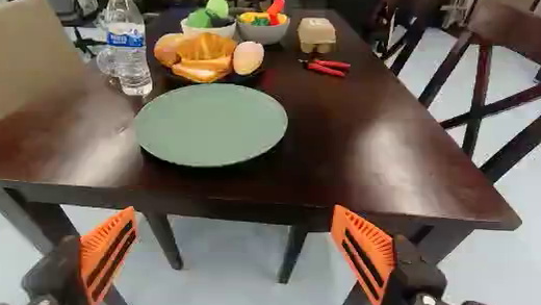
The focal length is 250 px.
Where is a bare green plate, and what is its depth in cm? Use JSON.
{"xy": [200, 125], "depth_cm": 42.3}
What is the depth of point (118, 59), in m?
0.475
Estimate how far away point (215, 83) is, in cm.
51.9
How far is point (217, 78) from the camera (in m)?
0.569
